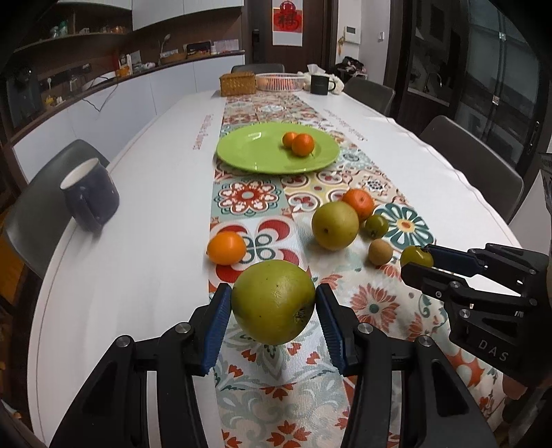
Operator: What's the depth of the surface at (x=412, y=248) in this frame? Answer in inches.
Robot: That's 5.7 in.
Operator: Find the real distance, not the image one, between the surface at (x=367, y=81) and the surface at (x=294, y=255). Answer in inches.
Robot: About 39.9 in, straight-line.
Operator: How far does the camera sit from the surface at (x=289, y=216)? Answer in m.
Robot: Looks like 0.255 m.
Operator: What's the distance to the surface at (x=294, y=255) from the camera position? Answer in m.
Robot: Its depth is about 0.217 m.
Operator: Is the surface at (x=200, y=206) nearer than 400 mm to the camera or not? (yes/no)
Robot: yes
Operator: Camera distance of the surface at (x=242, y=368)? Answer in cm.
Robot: It's roughly 14.2 cm from the lens.
